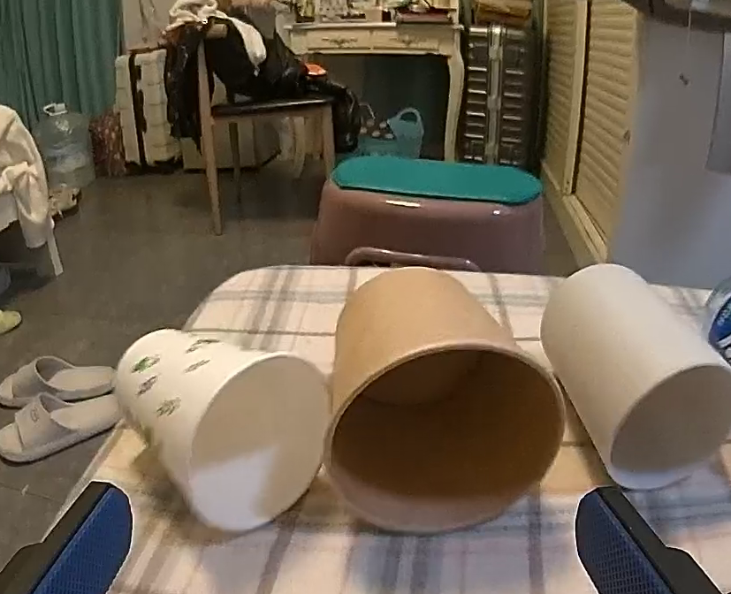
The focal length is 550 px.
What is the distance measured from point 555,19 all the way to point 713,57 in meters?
1.270

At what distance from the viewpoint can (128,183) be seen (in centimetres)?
254.0

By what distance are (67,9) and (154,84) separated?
1.145 meters

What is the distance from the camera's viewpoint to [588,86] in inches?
66.31

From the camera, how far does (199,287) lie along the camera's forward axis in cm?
153.1

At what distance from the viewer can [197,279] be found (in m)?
1.569

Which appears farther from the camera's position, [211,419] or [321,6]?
[321,6]

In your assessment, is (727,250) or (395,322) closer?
(395,322)

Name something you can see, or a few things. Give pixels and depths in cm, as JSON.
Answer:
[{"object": "plain white cup", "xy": [643, 376], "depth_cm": 19.3}, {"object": "brown cup", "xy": [439, 407], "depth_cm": 25.8}]

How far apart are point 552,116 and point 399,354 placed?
7.406 feet

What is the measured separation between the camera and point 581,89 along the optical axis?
1.738 metres

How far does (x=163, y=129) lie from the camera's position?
2518mm

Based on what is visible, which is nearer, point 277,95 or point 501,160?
point 277,95

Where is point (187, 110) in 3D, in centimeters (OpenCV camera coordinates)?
(-61.4, -65.8, 175.7)

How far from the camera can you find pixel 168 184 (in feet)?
8.112

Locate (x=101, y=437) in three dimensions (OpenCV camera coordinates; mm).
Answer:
(-519, 271, 954)

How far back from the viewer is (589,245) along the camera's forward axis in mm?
1498

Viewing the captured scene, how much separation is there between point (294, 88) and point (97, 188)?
4.555ft
